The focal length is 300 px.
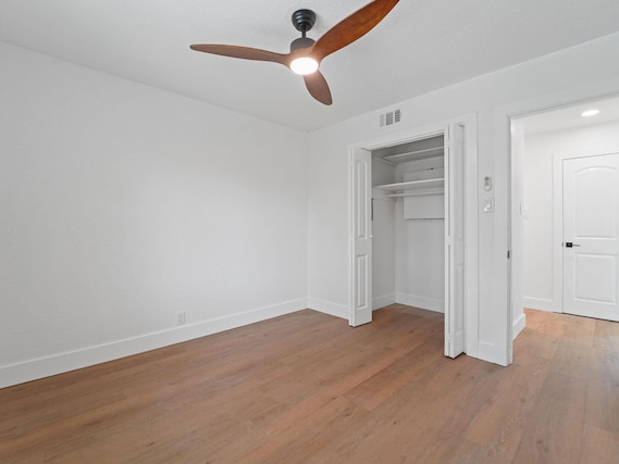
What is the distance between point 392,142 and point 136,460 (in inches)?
140

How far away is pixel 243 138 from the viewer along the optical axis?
150 inches

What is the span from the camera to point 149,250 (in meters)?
3.02

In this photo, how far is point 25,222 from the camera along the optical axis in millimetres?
2378

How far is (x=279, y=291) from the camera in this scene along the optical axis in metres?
4.19

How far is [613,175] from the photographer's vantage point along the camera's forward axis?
13.0 ft

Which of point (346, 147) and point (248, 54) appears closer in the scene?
point (248, 54)

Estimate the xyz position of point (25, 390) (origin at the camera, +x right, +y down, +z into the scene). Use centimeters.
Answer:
(-216, 121, 225)

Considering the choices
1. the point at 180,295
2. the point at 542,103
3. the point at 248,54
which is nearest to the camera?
the point at 248,54

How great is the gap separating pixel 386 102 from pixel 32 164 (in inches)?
136

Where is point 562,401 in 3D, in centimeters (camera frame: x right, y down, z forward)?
(180, 121, 218)

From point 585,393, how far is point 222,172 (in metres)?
3.88

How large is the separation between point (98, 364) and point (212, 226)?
5.57ft

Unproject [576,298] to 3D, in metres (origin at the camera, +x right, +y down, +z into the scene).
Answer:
(3.65, 0.91, 4.21)

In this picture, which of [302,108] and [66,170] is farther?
[302,108]

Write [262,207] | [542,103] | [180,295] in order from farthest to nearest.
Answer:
[262,207]
[180,295]
[542,103]

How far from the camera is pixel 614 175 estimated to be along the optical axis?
3968 mm

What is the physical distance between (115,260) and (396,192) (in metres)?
3.96

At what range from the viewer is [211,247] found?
3.50m

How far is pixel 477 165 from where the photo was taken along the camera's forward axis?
288 centimetres

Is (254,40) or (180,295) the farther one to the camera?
(180,295)

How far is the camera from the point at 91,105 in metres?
2.68

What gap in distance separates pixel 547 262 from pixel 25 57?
20.9 ft
